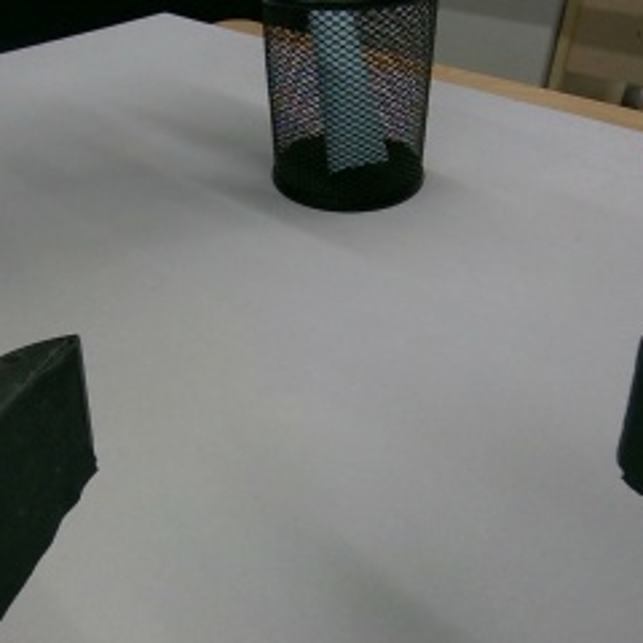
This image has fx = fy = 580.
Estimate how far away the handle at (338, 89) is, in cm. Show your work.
Real size ≈ 2.2 cm
Opposite edges: (321, 92), (371, 86)
Apparent size = √((371 - 321)² + (92 - 86)²) = 50 px
Distance = focal length × real size / apparent size = 580 × 2.2 / 50 = 25.5 cm
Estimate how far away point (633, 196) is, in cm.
30.0
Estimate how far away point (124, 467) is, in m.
0.18
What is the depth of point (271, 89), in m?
0.28
